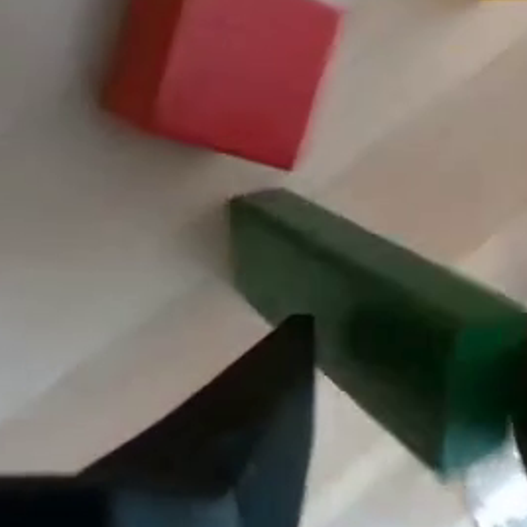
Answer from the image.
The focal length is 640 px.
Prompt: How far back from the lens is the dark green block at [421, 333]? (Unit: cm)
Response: 8.6 cm

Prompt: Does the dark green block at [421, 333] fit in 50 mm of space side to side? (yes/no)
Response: yes

